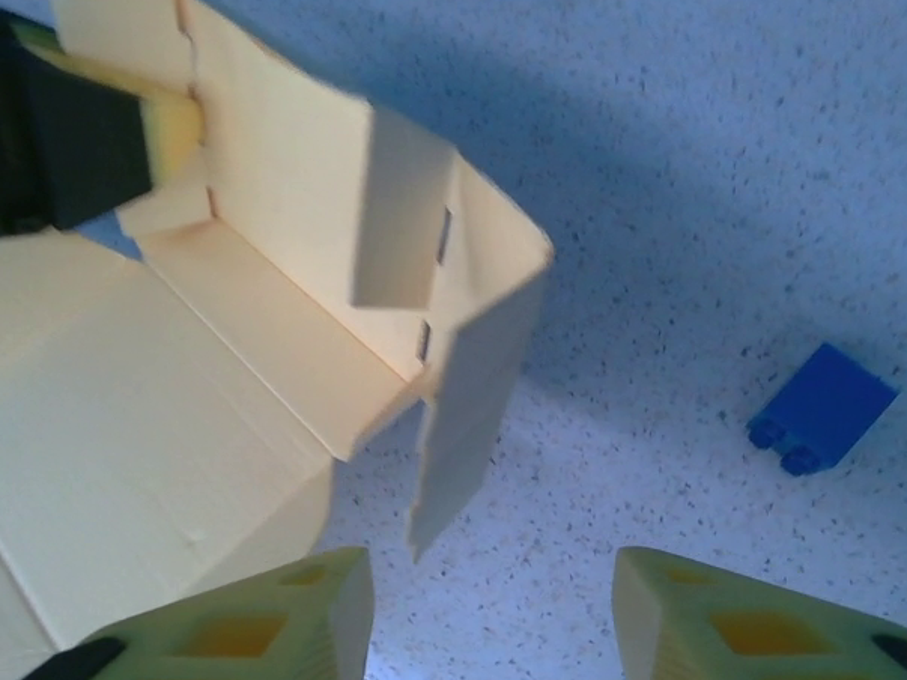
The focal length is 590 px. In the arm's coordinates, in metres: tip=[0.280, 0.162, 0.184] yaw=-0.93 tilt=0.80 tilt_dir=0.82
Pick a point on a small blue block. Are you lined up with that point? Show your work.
Small blue block: pixel (834, 399)
Going straight down, the gripper lands at: (566, 562)
Error right in the picture ≈ 0.106 m
Error up in the picture ≈ 0.058 m
Picture right, in the arm's axes = (cos(yaw), sin(yaw)) = (cos(-0.93), sin(-0.93)) = (0.598, -0.802)
Picture up, in the arm's axes = (-sin(yaw), cos(yaw)) = (0.802, 0.598)
Move = error right * picture right + error up * picture up = 0.106 * (0.598, -0.802) + 0.058 * (0.802, 0.598) = (0.110, -0.050) m
Goal = tip + move = (0.280, 0.162) + (0.110, -0.050) = (0.390, 0.112) m
Distance to move = sqrt(0.110^2 + (-0.050)^2) = 0.121 m
Lined up (within 0.02 m)? 0.121 >= 0.02, so no
